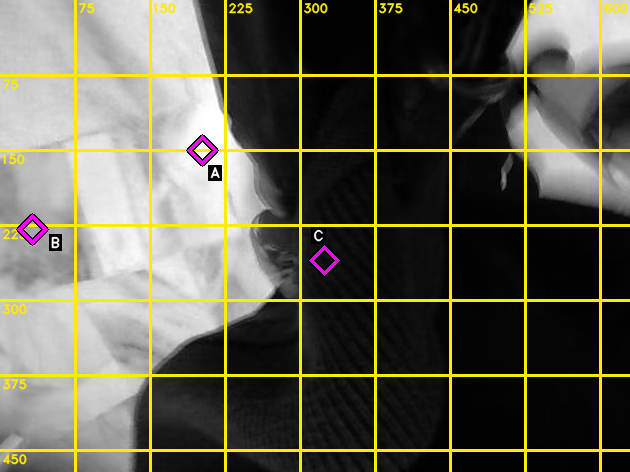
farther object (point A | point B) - point B
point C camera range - 5.6 centimetres
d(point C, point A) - 73.3 centimetres
